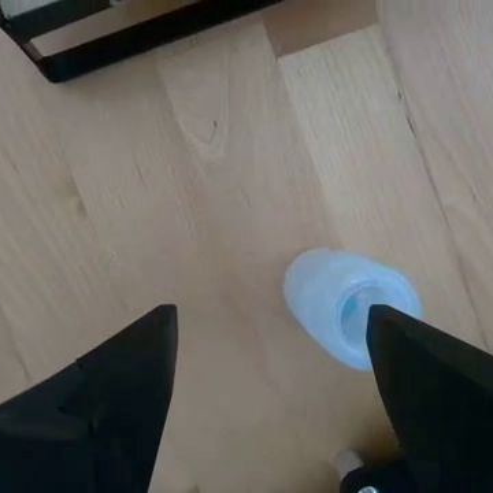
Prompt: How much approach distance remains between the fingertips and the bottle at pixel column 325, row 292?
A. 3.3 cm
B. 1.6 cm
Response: A. 3.3 cm

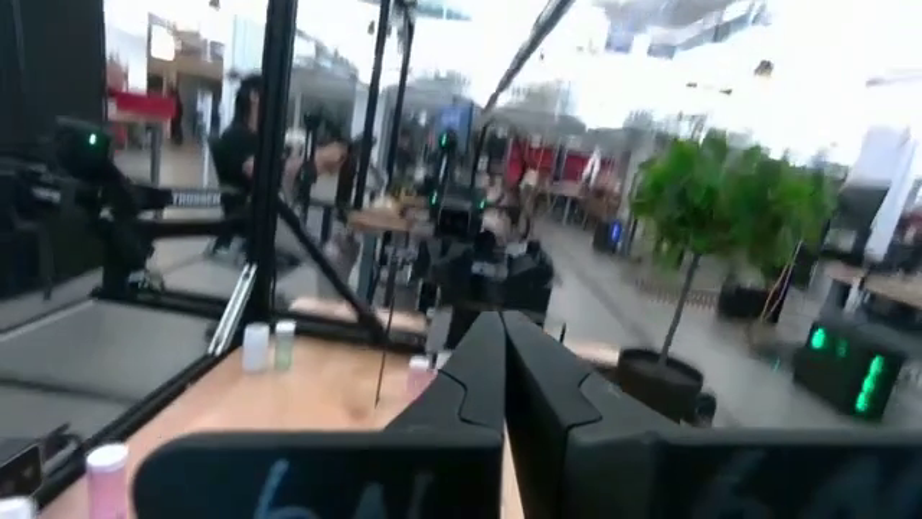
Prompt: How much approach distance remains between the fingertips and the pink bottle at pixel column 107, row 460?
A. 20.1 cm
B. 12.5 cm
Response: A. 20.1 cm

